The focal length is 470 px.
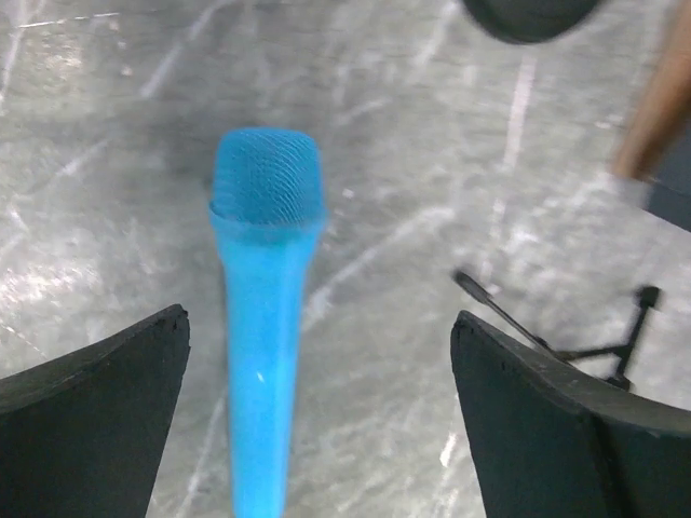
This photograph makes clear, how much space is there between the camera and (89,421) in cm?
8.6

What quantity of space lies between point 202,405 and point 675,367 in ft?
1.44

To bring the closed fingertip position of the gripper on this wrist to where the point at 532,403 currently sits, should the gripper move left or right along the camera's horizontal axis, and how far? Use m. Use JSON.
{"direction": "right", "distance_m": 0.044}

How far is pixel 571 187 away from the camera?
29.8cm

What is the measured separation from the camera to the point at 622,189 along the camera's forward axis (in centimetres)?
31.8

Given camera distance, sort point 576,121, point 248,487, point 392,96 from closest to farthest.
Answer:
point 392,96 → point 248,487 → point 576,121

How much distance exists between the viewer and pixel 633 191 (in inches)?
12.76

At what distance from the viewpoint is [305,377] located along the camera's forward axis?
27.0 cm

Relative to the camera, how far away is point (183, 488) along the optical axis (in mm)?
265

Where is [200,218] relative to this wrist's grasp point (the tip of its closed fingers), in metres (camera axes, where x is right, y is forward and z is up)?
(-0.058, 0.062, 0.037)

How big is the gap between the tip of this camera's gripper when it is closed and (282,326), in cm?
6.3

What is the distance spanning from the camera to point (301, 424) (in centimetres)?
28.3

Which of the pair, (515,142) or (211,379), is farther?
(515,142)

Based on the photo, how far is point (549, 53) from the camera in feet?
0.83

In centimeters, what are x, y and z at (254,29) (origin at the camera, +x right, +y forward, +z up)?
(-3.8, 19.1, 9.4)

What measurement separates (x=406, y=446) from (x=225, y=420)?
0.14 meters

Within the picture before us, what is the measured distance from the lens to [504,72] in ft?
0.81

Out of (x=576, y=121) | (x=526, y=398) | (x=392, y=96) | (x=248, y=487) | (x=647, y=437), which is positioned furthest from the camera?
(x=576, y=121)

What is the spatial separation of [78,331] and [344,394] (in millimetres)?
153

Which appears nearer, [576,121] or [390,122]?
[390,122]

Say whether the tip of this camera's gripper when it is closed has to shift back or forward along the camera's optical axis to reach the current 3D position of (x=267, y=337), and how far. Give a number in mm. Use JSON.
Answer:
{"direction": "forward", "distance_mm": 58}

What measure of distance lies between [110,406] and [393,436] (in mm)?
257

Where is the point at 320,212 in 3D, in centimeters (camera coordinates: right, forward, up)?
(-1.0, 18.9, 1.9)

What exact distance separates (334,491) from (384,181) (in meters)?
0.22

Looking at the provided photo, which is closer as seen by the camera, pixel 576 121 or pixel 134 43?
pixel 134 43

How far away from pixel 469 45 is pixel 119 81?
6.42 inches

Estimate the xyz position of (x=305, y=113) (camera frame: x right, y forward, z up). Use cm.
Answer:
(-1.8, 21.2, 6.6)
